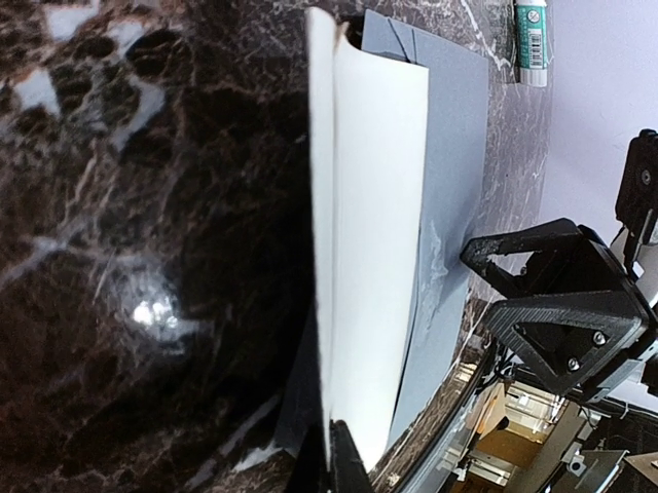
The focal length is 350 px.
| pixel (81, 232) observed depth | 4.4 cm |
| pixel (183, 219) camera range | 5.8 cm |
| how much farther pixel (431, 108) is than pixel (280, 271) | 3.7 cm |
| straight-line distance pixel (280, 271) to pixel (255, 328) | 1.4 cm |
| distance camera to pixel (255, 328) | 7.9 cm |
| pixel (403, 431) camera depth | 21.0 cm |
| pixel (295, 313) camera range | 8.9 cm |
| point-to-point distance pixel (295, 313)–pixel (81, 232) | 5.7 cm |
